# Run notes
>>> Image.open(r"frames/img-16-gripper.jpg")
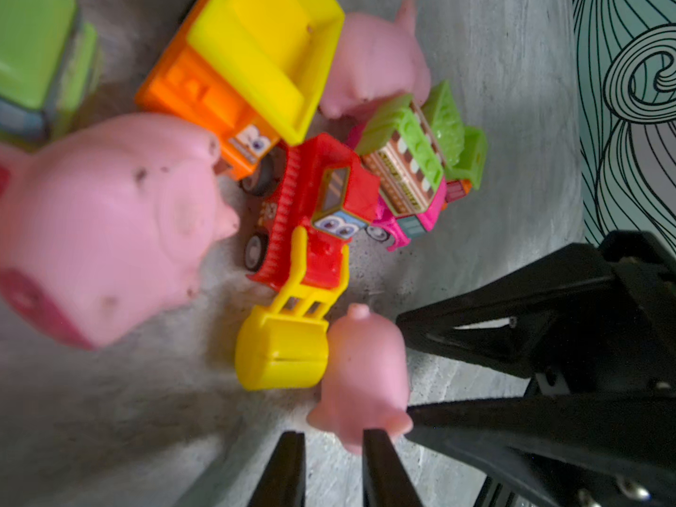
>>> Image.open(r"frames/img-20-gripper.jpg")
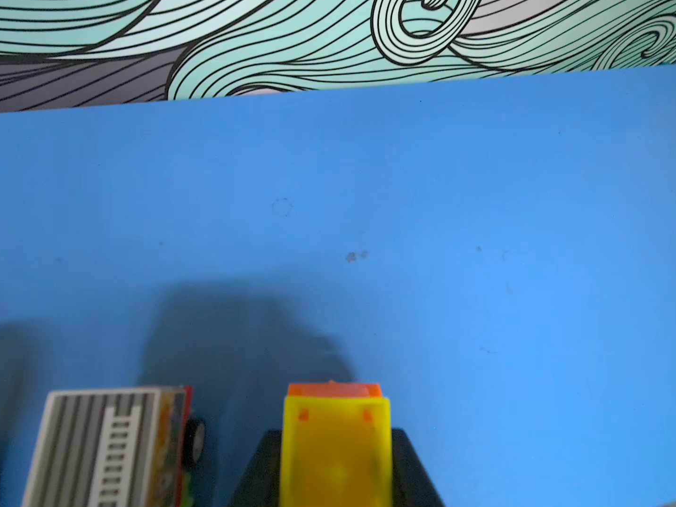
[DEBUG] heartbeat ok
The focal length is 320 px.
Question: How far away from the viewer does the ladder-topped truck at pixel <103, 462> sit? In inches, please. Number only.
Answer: 2.8

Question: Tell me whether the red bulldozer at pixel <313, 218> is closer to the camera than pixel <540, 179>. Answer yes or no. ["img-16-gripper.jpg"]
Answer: yes

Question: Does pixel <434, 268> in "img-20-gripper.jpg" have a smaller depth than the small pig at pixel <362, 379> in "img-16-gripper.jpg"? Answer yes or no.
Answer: no

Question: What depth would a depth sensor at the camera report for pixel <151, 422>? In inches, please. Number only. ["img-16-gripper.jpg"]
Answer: 3.1

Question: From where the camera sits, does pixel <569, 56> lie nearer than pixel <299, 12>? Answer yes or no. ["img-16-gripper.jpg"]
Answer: no

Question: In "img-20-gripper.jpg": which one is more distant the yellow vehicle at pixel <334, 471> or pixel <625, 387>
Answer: pixel <625, 387>

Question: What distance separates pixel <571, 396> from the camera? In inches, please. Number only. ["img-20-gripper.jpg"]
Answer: 4.9

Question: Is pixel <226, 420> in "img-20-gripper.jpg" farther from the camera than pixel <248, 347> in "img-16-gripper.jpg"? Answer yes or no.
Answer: yes

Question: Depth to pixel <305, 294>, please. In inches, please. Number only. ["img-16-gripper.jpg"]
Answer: 3.3

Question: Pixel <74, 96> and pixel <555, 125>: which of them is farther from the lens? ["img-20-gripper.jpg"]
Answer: pixel <74, 96>

